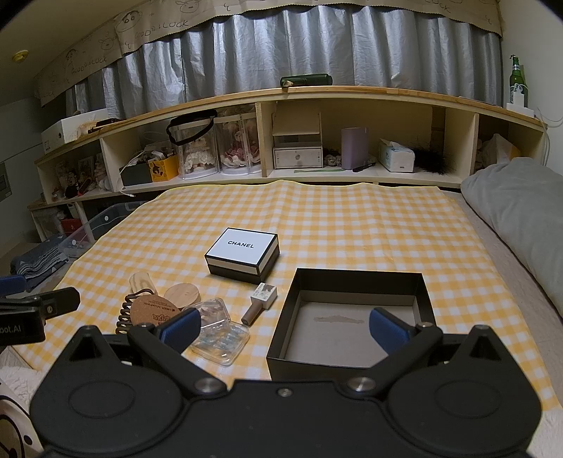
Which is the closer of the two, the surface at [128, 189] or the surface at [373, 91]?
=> The surface at [373, 91]
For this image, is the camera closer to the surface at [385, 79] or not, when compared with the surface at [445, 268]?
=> No
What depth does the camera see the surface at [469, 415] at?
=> 0.037 metres
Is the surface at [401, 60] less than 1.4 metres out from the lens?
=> Yes
